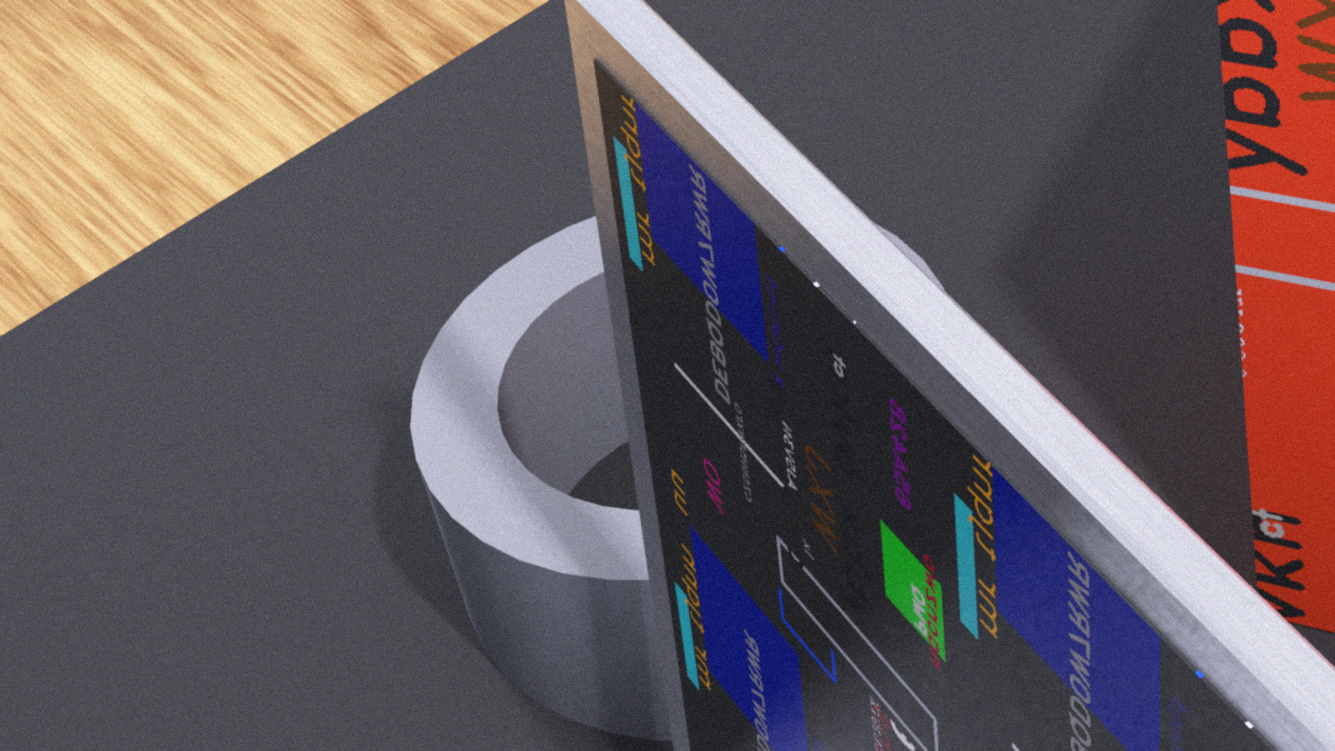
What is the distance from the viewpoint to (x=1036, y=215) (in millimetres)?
689

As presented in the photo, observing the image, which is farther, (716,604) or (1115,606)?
(716,604)

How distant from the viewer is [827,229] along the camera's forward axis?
394 mm

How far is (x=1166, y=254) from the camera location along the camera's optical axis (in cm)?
67.1

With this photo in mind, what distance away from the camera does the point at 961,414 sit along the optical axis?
1.224 feet

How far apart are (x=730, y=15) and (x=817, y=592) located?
0.342 m

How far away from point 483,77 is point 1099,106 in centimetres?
16.0

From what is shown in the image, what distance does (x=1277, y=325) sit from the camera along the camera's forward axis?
0.533 meters

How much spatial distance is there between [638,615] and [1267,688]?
0.253 meters

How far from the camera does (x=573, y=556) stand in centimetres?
57.0

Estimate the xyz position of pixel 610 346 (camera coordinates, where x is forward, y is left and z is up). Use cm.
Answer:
(64.1, 1.2, 0.6)

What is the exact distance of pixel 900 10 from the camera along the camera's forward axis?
0.754 metres

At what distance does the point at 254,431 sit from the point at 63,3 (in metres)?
1.606

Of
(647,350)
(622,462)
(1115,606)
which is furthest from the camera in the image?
(622,462)

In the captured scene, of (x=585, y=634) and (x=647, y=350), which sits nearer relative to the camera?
(x=647, y=350)

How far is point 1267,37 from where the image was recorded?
488 millimetres

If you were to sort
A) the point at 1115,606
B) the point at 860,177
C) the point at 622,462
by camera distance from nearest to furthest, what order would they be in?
the point at 1115,606, the point at 622,462, the point at 860,177

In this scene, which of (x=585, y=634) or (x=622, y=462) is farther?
(x=622, y=462)

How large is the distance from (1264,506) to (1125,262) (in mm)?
116

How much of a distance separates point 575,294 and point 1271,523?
0.503 ft

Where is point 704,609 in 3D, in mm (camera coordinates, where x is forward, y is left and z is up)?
(503, -6, -39)

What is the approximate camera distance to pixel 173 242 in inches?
29.12

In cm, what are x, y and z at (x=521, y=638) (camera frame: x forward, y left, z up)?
(59.4, 2.9, -5.2)
